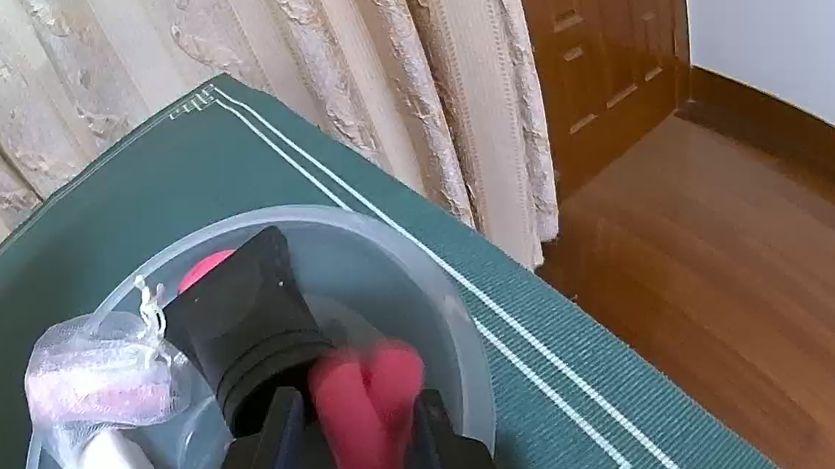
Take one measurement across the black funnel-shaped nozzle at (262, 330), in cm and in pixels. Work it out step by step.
Actual size ~ 4.7 cm
Edge pixels: (202, 373), (305, 301)
Size in pixels = sqrt((305 - 202)**2 + (373 - 301)**2) = 126 px
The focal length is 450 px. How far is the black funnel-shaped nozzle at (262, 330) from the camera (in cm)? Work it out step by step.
Distance = focal length * actual size / size in pixels = 450 * 4.7 / 126 = 16.8 cm
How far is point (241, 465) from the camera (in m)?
0.081
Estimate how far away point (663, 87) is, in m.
1.136
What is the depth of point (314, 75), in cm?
59.4
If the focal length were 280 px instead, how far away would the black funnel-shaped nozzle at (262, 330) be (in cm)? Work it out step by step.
Distance = focal length * actual size / size in pixels = 280 * 4.7 / 126 = 10.4 cm
